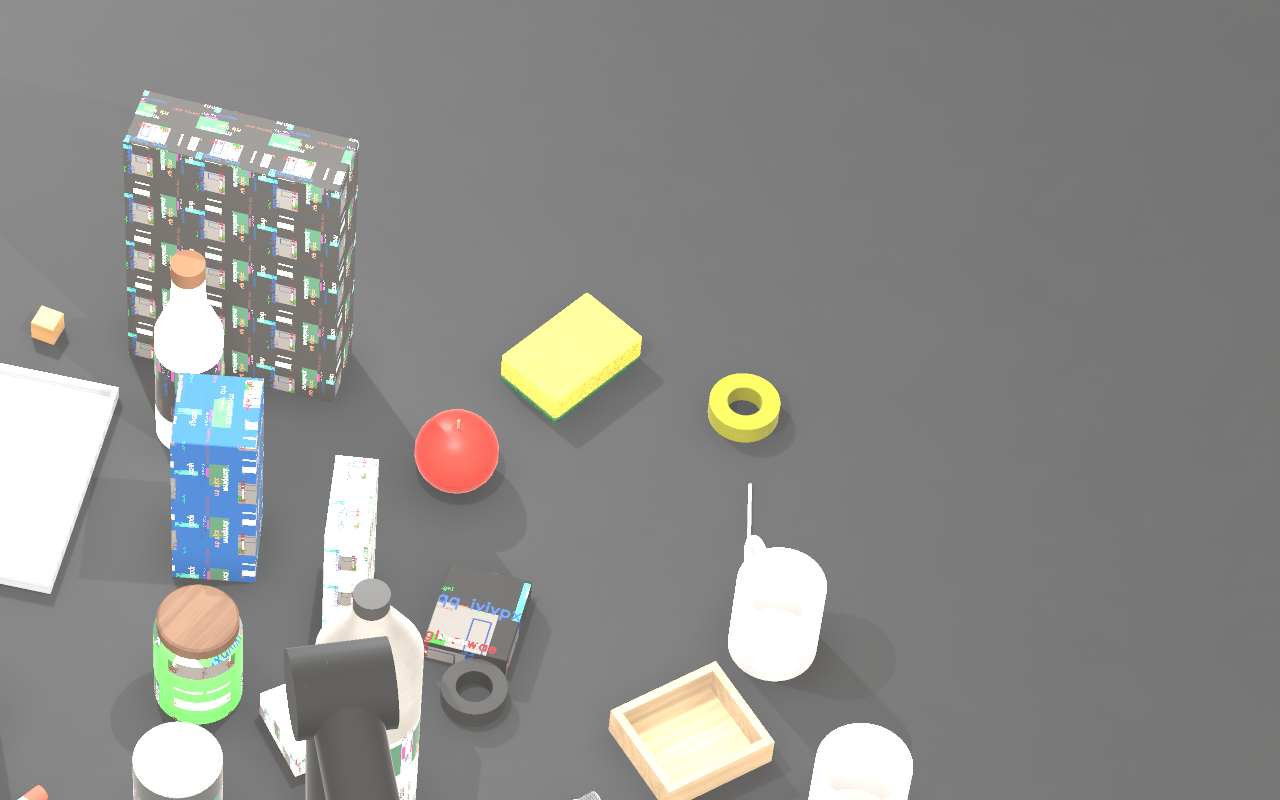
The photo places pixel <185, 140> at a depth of 405 cm.
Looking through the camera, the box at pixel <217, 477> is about 401 cm away.
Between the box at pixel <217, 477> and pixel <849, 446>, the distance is 60 cm.
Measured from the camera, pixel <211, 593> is 399 cm away.
